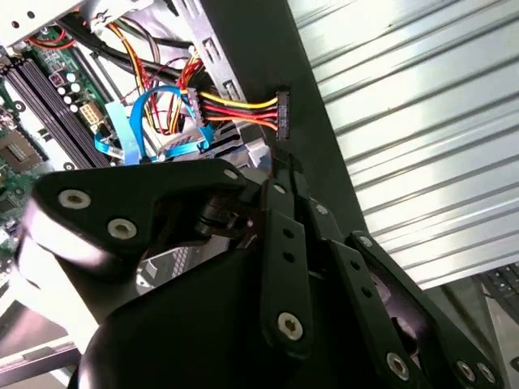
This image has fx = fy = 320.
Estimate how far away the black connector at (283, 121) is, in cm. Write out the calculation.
Actual size ≈ 2.3 cm
Edge pixels: (283, 91), (283, 138)
Apparent size = 138 − 91 = 47 px
Depth = focal length × actual size / apparent size = 320 × 2.3 / 47 = 15.7 cm
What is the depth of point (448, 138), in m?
0.364
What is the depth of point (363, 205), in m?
0.411
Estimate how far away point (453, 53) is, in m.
0.317
